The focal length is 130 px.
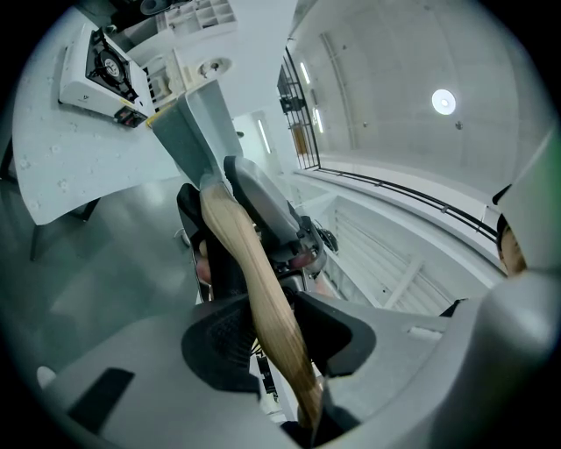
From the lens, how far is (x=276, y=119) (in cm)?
293.1

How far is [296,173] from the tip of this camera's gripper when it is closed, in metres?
3.966

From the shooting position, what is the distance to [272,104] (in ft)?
6.369

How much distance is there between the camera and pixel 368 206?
141.7cm

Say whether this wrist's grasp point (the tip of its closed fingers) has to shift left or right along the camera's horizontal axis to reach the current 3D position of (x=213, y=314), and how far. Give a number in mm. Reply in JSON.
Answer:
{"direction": "left", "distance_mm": 46}

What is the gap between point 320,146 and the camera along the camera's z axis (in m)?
4.175

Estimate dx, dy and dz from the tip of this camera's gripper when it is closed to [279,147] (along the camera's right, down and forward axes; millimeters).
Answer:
(-58, -2267, 3314)

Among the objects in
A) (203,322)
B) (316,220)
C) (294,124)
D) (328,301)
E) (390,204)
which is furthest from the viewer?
(294,124)

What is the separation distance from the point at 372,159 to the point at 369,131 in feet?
2.664

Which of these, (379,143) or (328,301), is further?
(379,143)

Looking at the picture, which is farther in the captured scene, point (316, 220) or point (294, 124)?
point (294, 124)

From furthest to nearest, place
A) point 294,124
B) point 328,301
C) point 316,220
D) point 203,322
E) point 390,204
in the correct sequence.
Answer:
point 294,124 > point 316,220 > point 390,204 > point 328,301 > point 203,322

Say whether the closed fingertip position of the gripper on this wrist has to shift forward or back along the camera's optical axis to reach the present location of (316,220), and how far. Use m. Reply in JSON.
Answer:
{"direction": "forward", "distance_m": 2.110}

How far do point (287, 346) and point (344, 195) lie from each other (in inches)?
80.95

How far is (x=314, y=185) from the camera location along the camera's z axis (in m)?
2.580

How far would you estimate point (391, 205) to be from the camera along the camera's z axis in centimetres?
122.8

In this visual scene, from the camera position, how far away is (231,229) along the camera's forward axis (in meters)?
0.098

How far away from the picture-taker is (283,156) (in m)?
3.582

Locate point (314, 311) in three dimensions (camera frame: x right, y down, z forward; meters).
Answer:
(0.022, 0.056, 0.077)

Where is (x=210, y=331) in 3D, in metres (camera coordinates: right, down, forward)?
(-0.037, 0.056, 0.055)

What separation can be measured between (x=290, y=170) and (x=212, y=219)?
162.24 inches

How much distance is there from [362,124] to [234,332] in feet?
15.144

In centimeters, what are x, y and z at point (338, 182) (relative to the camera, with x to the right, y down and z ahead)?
(98.3, -73.9, 209.5)

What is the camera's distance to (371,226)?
1.511 m

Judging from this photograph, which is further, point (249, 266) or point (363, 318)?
point (249, 266)

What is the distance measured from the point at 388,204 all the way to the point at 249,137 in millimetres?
3967

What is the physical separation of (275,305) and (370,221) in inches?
70.91
